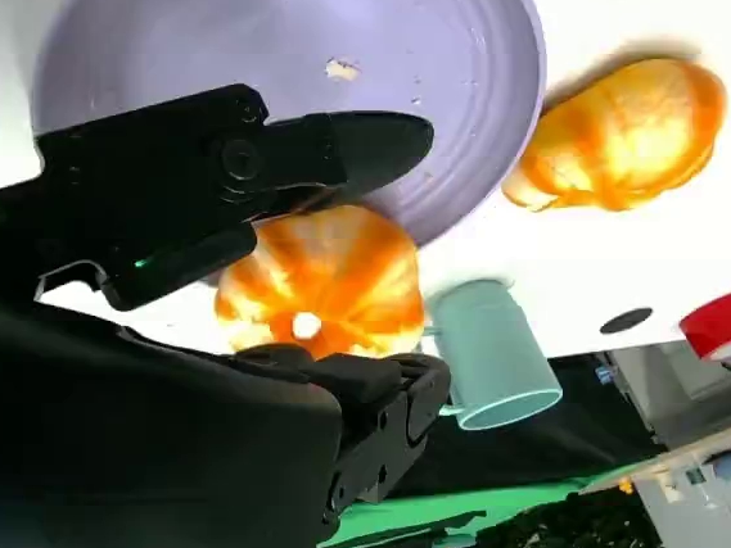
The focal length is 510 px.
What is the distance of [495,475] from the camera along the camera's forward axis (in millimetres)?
822

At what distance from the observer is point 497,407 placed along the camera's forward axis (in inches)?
14.83

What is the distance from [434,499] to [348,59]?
2.420ft

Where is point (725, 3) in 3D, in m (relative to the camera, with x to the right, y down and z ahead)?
(0.157, -0.119, 0.225)

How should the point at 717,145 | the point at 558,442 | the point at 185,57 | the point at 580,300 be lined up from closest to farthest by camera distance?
1. the point at 185,57
2. the point at 717,145
3. the point at 580,300
4. the point at 558,442

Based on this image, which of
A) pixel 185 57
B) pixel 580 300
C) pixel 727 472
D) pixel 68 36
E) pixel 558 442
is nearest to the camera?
pixel 68 36

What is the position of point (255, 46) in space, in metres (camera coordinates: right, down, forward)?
(-0.041, -0.083, 0.184)

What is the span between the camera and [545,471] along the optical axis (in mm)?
854

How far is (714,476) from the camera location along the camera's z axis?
1.905 metres

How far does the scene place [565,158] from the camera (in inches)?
9.47

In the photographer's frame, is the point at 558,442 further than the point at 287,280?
Yes

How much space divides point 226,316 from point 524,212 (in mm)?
196

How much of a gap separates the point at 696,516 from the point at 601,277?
6.991ft

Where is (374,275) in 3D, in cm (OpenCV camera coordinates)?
(0.4, 0.1, 23.8)

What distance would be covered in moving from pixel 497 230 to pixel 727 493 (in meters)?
2.176

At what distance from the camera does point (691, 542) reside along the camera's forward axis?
200.2cm

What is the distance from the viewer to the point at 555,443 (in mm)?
885

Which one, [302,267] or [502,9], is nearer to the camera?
[502,9]

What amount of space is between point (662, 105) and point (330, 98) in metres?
0.144

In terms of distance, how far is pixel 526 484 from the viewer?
834 mm

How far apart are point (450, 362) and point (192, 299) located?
0.616 ft

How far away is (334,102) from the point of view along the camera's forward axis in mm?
212

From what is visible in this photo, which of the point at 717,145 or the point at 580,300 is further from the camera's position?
the point at 580,300
